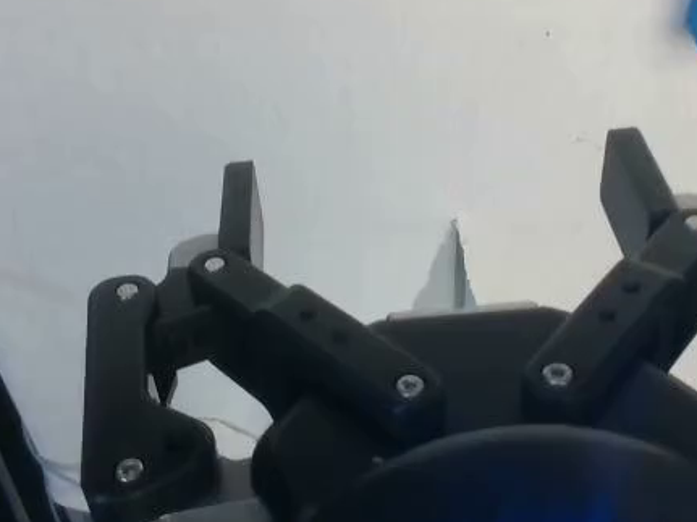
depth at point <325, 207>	69.3 centimetres.
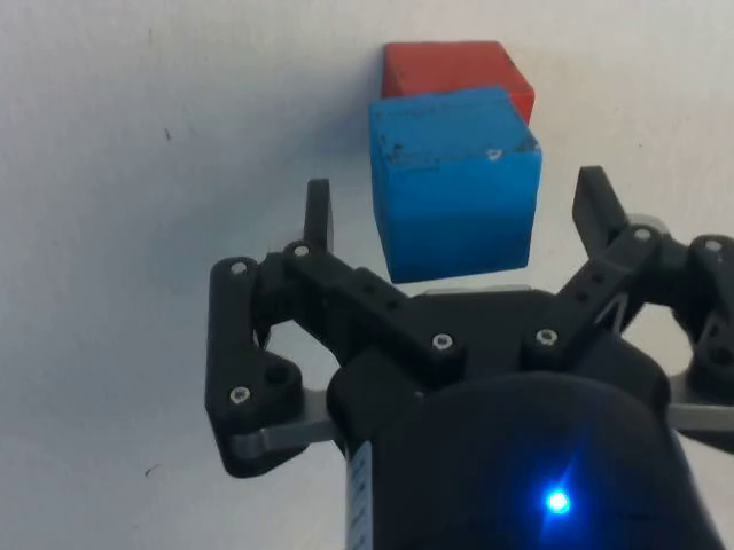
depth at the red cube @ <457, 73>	27.2 centimetres.
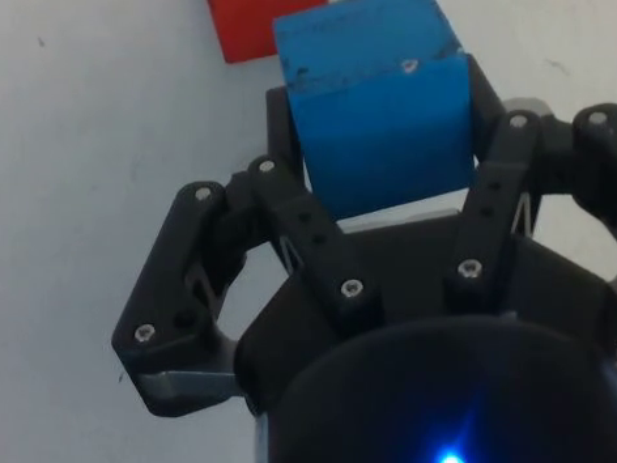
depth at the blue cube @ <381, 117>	20.6 centimetres.
